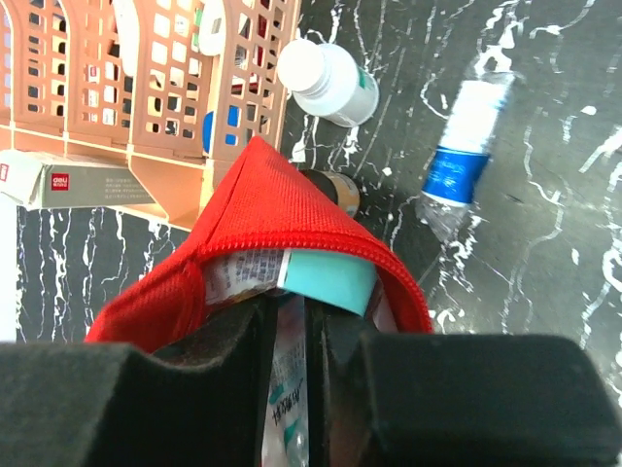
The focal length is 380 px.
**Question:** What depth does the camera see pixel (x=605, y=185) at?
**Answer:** 24.5 centimetres.

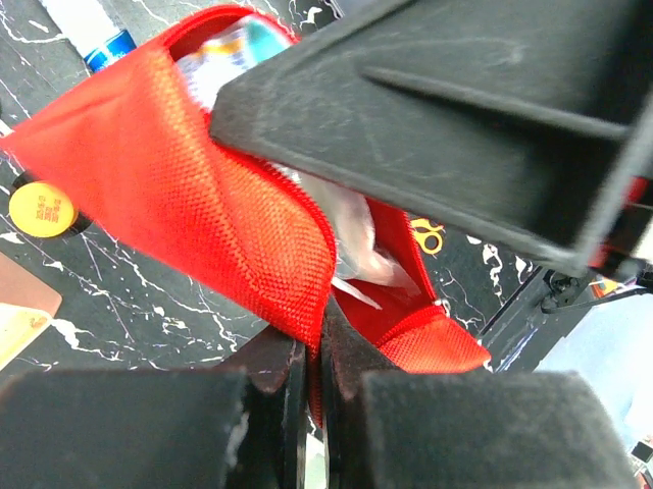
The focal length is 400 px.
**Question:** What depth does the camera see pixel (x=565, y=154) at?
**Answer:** 7.8 centimetres.

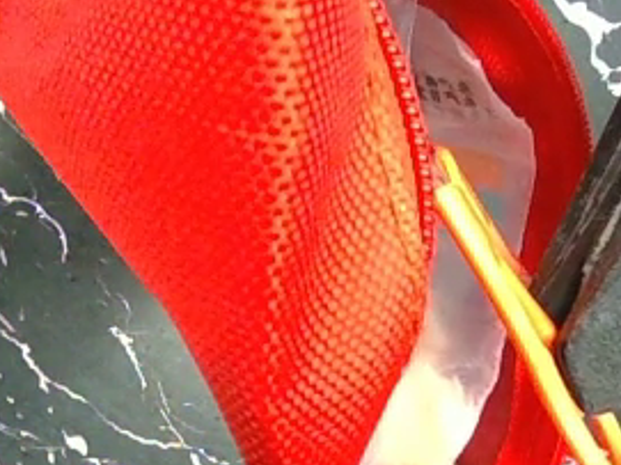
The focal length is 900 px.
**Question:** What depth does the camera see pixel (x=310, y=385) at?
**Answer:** 8.6 centimetres.

